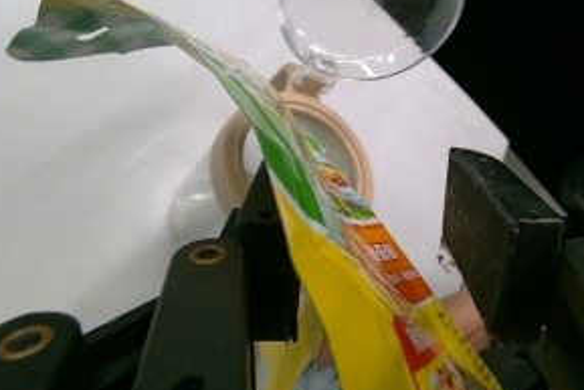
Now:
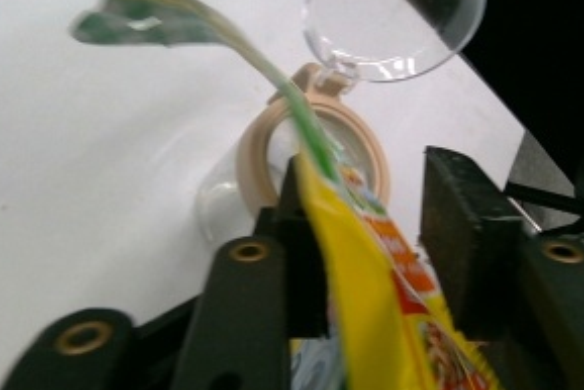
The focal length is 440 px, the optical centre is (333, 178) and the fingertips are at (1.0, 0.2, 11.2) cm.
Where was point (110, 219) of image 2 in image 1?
[76, 228]
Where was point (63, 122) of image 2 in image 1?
[26, 127]
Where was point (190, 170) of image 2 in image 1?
[165, 178]
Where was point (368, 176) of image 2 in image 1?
[351, 178]
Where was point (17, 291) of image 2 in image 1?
out of view
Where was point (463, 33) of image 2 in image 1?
[445, 26]
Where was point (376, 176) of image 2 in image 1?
[359, 178]
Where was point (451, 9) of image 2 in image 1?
[431, 3]
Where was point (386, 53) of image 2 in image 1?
[367, 51]
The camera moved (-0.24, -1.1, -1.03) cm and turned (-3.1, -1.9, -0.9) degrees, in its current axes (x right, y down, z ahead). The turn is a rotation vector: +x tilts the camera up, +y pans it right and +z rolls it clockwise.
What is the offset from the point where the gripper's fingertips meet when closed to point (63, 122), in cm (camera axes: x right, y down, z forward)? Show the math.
In image 1: (26, 127)
Lens distortion: small
Corrected for the turn = (26, 127) rotated by (3.1, 1.9, 0.9) degrees = (46, 99)
Shift in y = 99 - 122 = -23 px
Pixels from centre = 99 - 178 = -79 px
Depth = (focal length · move down - pixels from centre · move ahead) / shift = (440 · (-1.1) - (-79) · (-1.03)) / (-23) = (-484 - 81.37) / (-23) = -565.37 / (-23) = 24.6 cm
Right of the camera = (x - centre x) · depth / focal length = (63 - 333) · 24.6 / 440 = -15.1 cm
Down from the camera = (y - centre y) · depth / focal length = (122 - 178) · 24.6 / 440 = -3.1 cm
From the fingertips = (right, down, depth) - fingertips = (-15.1, -3.1, 24.6) - (1.0, 0.2, 11.2) = (-16.1, -3.3, 13.4) cm
Would closing now pinch that exact spot? no
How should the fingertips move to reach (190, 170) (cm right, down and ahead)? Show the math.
In image 1: (165, 178)
Lens distortion: small
Corrected for the turn = (165, 178) rotated by (3.1, 1.9, 0.9) degrees = (181, 152)
Shift in y = 152 - 170 = -18 px
Pixels from centre = 152 - 178 = -26 px
Depth = (focal length · move down - pixels from centre · move ahead) / shift = (440 · (-1.1) - (-26) · (-1.03)) / (-18) = (-484 - 26.78) / (-18) = -510.78 / (-18) = 28.4 cm
Right of the camera = (x - centre x) · depth / focal length = (190 - 333) · 28.4 / 440 = -9.2 cm
Down from the camera = (y - centre y) · depth / focal length = (170 - 178) · 28.4 / 440 = -0.5 cm
From the fingertips = (right, down, depth) - fingertips = (-9.2, -0.5, 28.4) - (1.0, 0.2, 11.2) = (-10.2, -0.7, 17.2) cm
Would closing now pinch that exact spot? no
